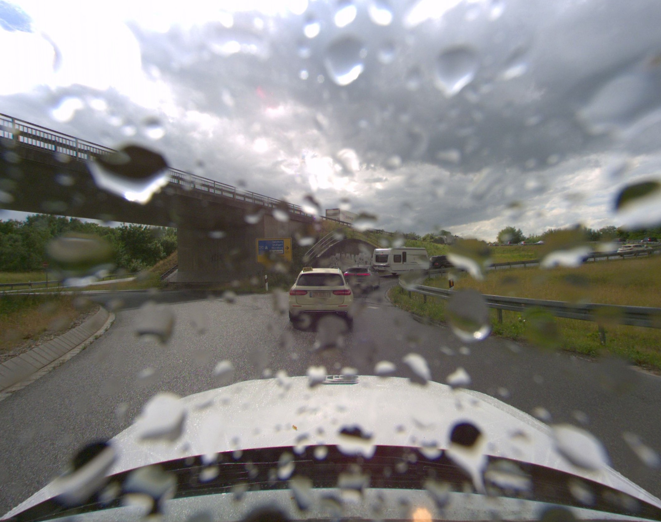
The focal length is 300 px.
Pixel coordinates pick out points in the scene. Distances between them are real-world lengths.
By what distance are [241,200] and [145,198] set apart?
7639mm

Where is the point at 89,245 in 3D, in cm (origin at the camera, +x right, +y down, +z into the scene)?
(-4305, -276, 5407)

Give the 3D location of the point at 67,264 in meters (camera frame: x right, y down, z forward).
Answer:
(-48.38, 0.66, 55.75)

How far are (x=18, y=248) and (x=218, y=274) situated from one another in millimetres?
50059

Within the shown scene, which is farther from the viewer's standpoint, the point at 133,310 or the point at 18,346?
the point at 133,310

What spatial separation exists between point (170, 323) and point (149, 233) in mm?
80099

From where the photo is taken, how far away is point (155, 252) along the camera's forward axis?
73309 mm

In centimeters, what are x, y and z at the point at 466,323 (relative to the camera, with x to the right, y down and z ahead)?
(323, 145, 721)

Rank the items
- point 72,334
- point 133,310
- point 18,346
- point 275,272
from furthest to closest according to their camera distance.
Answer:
point 275,272, point 133,310, point 72,334, point 18,346

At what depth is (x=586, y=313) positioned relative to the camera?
552 centimetres

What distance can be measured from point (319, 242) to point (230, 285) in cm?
989

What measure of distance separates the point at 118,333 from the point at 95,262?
61311 mm

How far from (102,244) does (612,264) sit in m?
82.7

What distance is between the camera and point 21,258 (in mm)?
50128

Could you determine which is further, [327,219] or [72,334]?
[327,219]

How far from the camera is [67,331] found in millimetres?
6250

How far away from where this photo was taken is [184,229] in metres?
31.5

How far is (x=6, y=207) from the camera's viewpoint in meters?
17.8

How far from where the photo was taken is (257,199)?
26576 mm

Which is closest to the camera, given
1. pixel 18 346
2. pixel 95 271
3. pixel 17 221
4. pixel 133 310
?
pixel 18 346

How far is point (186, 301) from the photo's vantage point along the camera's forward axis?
1392 centimetres

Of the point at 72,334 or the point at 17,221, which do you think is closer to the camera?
the point at 72,334

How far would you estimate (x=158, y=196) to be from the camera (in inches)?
737
